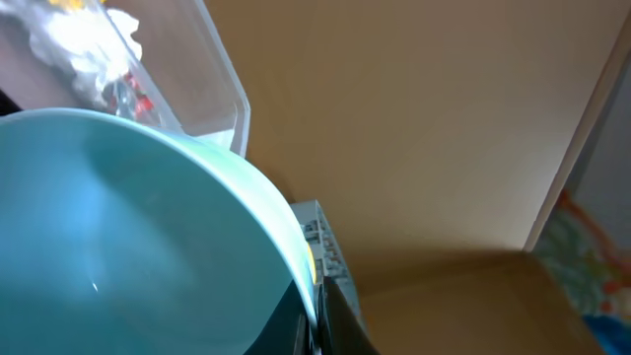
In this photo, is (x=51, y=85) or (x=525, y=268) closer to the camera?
(x=51, y=85)

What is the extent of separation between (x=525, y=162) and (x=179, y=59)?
869 mm

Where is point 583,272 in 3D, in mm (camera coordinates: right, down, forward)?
(1546, 545, 1829)

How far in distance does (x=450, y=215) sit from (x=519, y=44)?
50.2 centimetres

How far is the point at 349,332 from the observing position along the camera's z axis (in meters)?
0.06

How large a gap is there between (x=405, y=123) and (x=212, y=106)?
461 millimetres

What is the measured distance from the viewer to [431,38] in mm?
587

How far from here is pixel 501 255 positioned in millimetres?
1148

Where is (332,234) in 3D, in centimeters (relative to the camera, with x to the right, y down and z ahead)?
(4.5, 15.0, 86.0)

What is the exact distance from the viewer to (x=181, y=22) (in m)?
0.33

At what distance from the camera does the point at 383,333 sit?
3.367 ft

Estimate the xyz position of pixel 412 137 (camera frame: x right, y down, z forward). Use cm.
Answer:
(22.3, -9.4, 73.9)

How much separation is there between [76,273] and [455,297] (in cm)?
114.7

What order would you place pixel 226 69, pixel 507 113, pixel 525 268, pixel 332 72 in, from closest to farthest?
pixel 226 69 < pixel 332 72 < pixel 507 113 < pixel 525 268

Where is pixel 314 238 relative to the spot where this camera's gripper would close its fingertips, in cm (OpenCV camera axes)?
(-0.3, 9.0, 56.7)

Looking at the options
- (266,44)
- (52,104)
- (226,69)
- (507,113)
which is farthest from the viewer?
(507,113)

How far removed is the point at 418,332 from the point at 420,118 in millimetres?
696

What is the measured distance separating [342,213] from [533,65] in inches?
21.87

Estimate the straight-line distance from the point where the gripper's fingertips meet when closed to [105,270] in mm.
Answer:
94

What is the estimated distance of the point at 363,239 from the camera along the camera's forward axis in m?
0.98

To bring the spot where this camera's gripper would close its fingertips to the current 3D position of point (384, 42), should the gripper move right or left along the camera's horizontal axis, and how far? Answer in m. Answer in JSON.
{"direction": "right", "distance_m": 0.126}

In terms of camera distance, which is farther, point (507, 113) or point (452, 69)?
point (507, 113)

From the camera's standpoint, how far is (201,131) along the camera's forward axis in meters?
0.38

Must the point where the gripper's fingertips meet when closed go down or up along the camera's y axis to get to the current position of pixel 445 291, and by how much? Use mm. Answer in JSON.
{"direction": "down", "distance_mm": 350}

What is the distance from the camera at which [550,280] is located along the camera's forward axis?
3.397 ft

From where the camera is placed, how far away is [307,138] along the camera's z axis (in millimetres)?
714

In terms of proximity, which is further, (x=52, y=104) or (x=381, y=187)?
(x=381, y=187)
